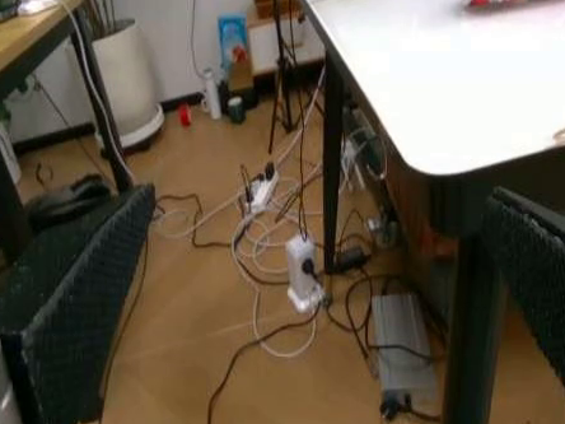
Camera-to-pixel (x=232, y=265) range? 1517 mm.
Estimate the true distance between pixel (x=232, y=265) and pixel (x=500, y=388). 897 mm.
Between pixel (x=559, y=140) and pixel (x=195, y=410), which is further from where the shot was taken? Pixel (x=195, y=410).
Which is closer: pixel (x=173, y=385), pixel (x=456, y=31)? Pixel (x=456, y=31).
